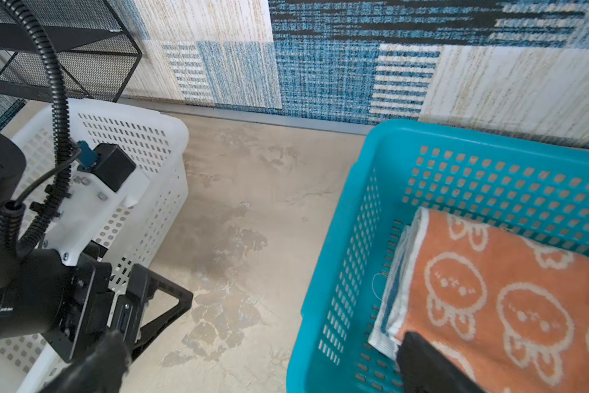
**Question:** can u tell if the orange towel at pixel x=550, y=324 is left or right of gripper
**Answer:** right

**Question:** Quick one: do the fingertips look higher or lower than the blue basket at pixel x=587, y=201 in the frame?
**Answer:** lower

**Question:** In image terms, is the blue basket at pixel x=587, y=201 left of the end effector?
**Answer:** nope

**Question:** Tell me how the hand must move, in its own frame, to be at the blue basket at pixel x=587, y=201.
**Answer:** 28.5 centimeters right; 3.2 centimeters down; 15.1 centimeters forward

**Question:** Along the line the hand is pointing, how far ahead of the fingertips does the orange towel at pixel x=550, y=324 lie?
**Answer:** 9.4 centimeters

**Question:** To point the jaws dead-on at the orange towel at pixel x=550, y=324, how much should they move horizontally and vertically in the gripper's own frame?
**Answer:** 23.4 centimeters right; 10.5 centimeters down

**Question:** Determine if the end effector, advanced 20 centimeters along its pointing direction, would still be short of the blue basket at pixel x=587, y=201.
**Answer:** nope

